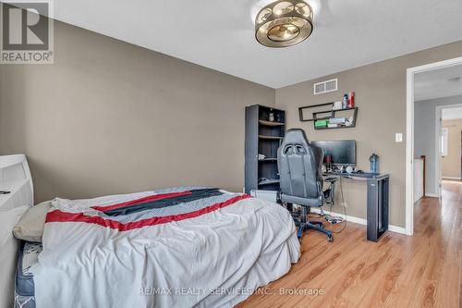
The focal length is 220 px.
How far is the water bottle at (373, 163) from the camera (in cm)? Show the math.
Edge pixels: (374, 152), (374, 174)
True span: about 31.3 cm
Span in the image = 174 - 152 = 22 px
Distance from the camera = focal length * true span / span in the image = 220 * 31.3 / 22 = 313.0 cm
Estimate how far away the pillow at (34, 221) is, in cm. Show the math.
Edge pixels: (47, 200), (35, 242)
True span: about 24.1 cm
Span in the image = sqrt((47 - 35)^2 + (242 - 200)^2) = 44 px
Distance from the camera = focal length * true span / span in the image = 220 * 24.1 / 44 = 120.5 cm
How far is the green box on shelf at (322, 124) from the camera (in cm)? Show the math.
Edge pixels: (313, 123), (328, 122)
True span: about 25.3 cm
Span in the image = sqrt((328 - 313)^2 + (123 - 122)^2) = 15 px
Distance from the camera = focal length * true span / span in the image = 220 * 25.3 / 15 = 371.1 cm
